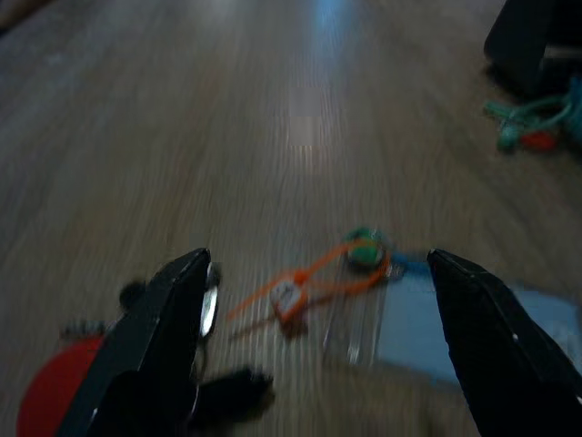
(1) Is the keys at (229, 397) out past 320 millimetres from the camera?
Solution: no
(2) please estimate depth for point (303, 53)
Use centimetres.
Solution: I'd estimate 37.1 centimetres.
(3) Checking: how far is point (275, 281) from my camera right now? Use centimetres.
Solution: 18.6 centimetres or so.
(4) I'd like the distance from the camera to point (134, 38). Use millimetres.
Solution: 405 millimetres.
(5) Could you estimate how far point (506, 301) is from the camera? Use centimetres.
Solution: 7.9 centimetres or so.
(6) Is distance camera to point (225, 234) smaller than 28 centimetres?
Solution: yes
